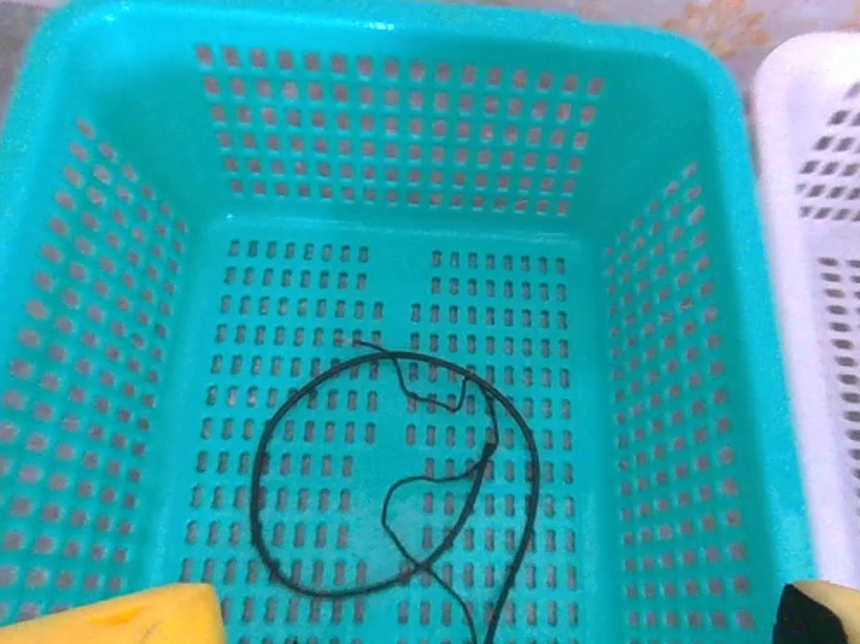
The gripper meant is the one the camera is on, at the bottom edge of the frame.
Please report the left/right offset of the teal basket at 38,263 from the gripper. Left 0.150 meters.
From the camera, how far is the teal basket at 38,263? 0.224 meters.
